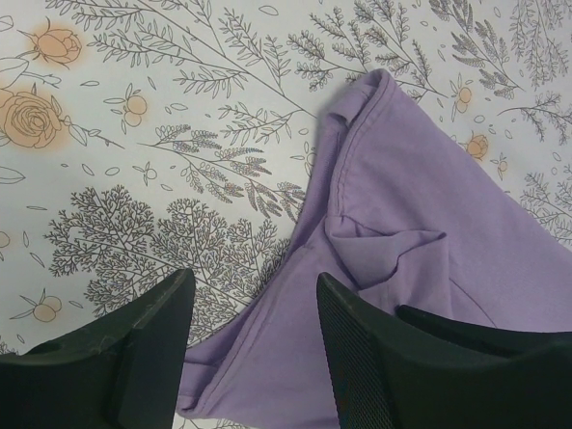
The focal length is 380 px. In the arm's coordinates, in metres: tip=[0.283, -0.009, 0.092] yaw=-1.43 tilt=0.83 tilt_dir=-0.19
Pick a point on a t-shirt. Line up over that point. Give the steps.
T-shirt: at (405, 221)
Going straight down, the gripper lands at: (209, 251)
Gap right in the image ≈ 0.134 m
Gap up in the image ≈ 0.016 m
Image right, in the arm's axes = (cos(yaw), sin(yaw)) = (cos(-1.43), sin(-1.43)) = (0.140, -0.990)
Image up, in the arm's axes = (-sin(yaw), cos(yaw)) = (0.990, 0.140)
Move = gap right × image right + gap up × image up = 0.134 × (0.140, -0.990) + 0.016 × (0.990, 0.140) = (0.035, -0.130) m
Target = tip + move = (0.283, -0.009) + (0.035, -0.130) = (0.318, -0.139) m
Distance to move = √(0.035² + (-0.130)²) = 0.135 m
Lined up before moving (within 0.02 m)? 0.135 ≥ 0.02, so no
